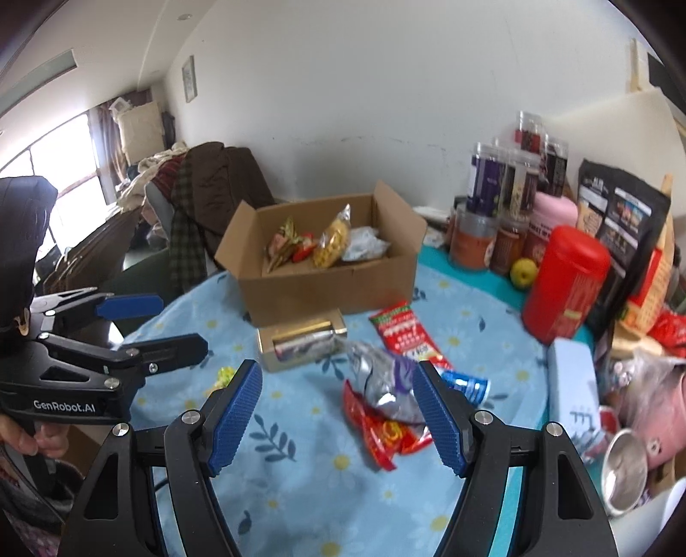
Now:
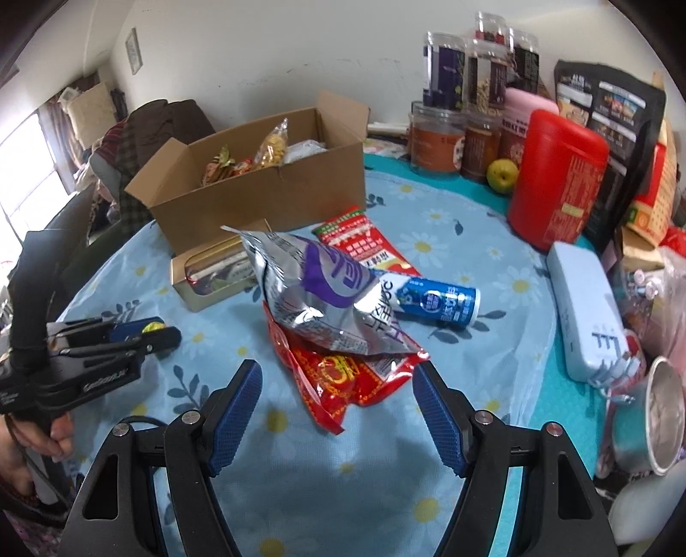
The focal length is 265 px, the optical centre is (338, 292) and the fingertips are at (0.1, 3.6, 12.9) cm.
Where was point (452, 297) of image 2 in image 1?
[471, 386]
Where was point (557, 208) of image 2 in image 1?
[560, 312]
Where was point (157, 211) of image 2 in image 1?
[242, 283]
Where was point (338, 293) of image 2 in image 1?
[395, 381]
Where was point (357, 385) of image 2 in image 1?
[403, 441]
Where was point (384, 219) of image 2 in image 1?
[426, 313]
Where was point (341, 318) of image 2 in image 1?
[399, 399]
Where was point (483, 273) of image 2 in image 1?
[495, 364]
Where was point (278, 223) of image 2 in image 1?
[343, 309]
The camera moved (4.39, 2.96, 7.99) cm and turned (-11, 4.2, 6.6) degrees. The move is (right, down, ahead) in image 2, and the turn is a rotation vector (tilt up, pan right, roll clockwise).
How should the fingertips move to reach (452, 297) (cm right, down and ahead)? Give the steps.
Same point in image 1: (471, 386)
Lens distortion: too large to triangulate
Depth by eye ~ 17.2 cm
Right of the camera ~ 8.0 cm
Down from the camera ~ 0.4 cm
Offset = (right, down, depth) - fingertips = (8.0, 0.4, 17.2) - (0.1, 3.6, 12.9) = (7.9, -3.2, 4.3) cm
Is that point where the fingertips would close? no
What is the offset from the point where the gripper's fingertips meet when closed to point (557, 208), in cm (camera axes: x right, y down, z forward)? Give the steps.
Same point in image 1: (560, 312)
Lens distortion: too large to triangulate
Depth by eye ~ 19.0 cm
Right of the camera ~ 22.3 cm
Down from the camera ~ -8.6 cm
Offset = (right, down, depth) - fingertips = (22.3, -8.6, 19.0) - (0.1, 3.6, 12.9) = (22.2, -12.2, 6.1) cm
Is that point where the fingertips would close? no
